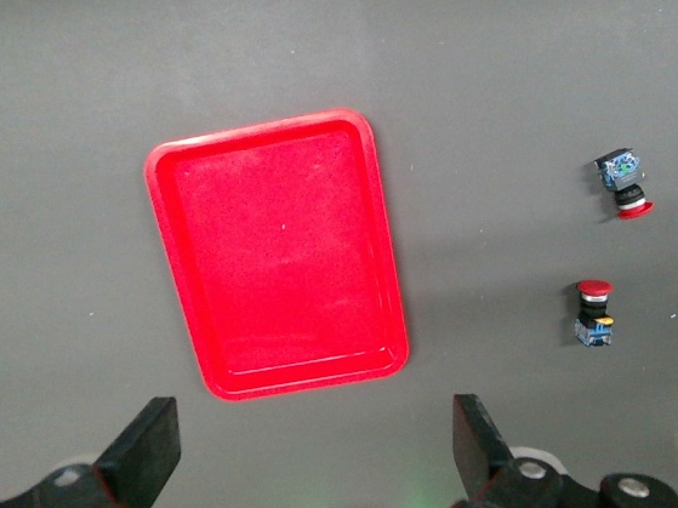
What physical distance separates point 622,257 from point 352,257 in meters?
0.341

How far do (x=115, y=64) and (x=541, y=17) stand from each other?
1.595ft

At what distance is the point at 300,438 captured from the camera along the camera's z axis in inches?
25.94

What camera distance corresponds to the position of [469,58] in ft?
1.731

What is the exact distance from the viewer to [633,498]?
9.2 cm

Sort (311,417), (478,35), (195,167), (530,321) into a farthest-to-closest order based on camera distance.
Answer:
1. (311,417)
2. (530,321)
3. (195,167)
4. (478,35)

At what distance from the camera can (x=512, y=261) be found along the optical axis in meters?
0.587

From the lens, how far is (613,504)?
0.303 feet

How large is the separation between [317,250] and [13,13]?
43.4 centimetres

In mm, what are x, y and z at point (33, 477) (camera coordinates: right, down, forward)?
(-442, 323, 686)

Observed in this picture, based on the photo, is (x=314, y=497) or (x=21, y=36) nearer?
(x=21, y=36)

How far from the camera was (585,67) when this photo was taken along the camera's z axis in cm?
52.7

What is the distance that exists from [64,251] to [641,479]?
64.9 cm

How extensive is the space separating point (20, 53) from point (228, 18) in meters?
0.245

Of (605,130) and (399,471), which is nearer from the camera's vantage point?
(605,130)

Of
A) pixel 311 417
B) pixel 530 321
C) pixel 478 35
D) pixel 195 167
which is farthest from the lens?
pixel 311 417

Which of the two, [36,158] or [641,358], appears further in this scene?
[641,358]

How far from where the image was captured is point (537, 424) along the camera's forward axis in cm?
64.5

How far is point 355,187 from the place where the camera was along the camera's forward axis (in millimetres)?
567

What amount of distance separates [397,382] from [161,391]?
0.321 meters

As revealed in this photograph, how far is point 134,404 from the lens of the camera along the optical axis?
652 mm

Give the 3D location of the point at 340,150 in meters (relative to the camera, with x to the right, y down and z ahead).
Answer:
(0.002, -0.122, 0.556)

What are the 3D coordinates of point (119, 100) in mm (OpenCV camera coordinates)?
(-257, -180, 549)
